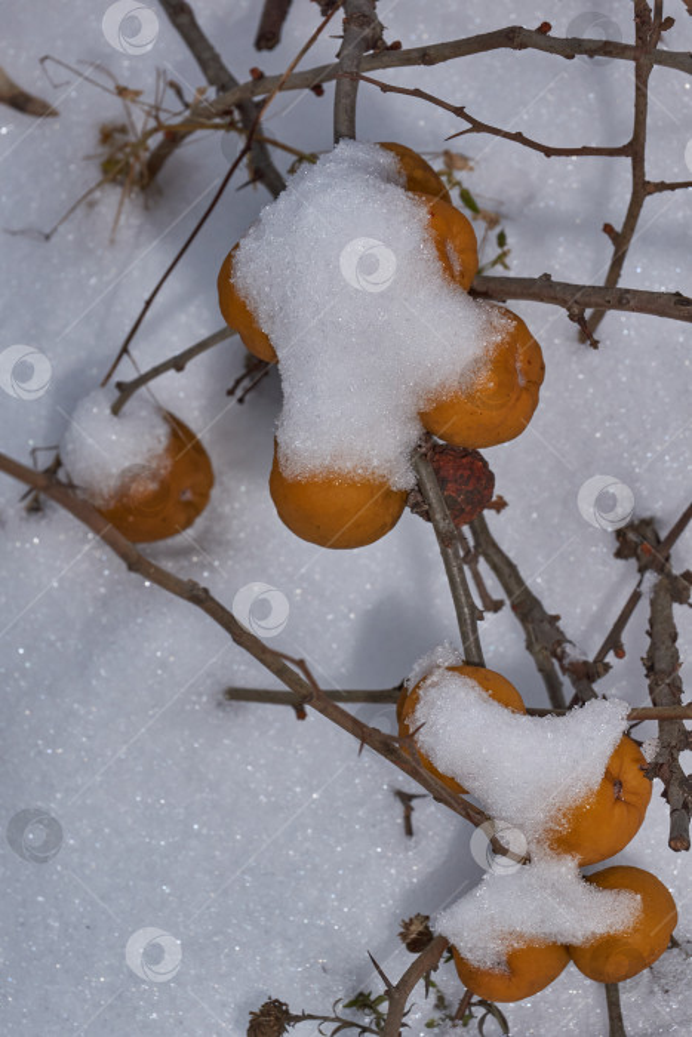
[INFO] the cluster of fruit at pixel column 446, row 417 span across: 92 millimetres
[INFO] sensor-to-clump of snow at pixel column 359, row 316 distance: 484 millimetres
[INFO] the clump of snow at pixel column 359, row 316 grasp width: 67 millimetres
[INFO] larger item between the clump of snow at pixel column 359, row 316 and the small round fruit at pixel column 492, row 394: the clump of snow
